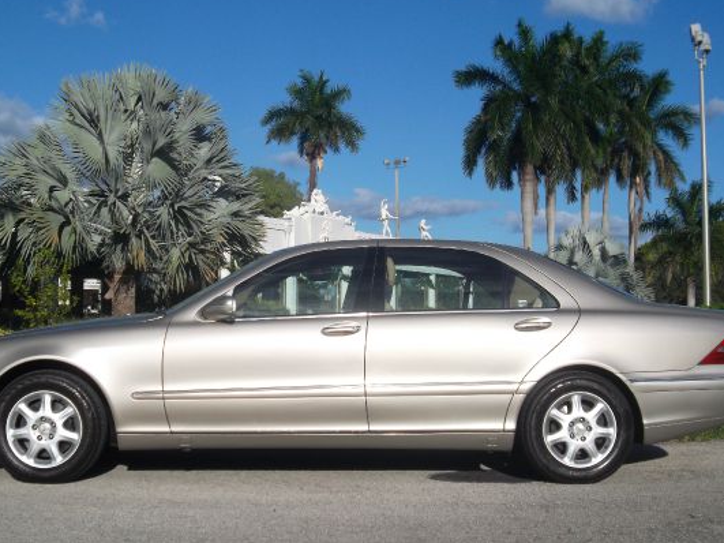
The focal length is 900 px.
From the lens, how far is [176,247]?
1756 cm

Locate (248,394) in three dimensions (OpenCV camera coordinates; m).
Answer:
(-0.72, 0.78, 5.70)

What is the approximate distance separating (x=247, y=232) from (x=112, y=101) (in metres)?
3.75

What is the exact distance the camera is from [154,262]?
17.6 metres

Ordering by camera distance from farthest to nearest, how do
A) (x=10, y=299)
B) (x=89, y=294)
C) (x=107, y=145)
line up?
1. (x=89, y=294)
2. (x=10, y=299)
3. (x=107, y=145)

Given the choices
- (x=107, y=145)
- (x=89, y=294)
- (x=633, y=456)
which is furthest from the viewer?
(x=89, y=294)

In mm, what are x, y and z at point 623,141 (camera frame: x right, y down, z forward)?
(13466, -6701, 46642)

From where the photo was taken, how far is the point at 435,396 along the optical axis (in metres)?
5.72

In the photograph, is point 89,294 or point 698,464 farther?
point 89,294

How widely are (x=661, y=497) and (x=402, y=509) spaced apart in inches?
62.9

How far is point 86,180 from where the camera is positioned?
1761cm

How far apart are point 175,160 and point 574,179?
25.2 metres

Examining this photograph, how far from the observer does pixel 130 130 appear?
18036 mm

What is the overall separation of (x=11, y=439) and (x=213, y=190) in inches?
522

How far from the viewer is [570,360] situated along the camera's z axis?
579 cm

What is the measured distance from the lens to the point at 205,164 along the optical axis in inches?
734

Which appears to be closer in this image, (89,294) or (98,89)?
(98,89)

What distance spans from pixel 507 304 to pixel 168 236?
1254 centimetres

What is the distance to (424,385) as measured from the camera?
5.74 m

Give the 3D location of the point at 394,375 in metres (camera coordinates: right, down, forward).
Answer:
(0.21, 0.66, 5.74)

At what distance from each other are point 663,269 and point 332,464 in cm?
5165

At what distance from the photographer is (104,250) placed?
17294 millimetres
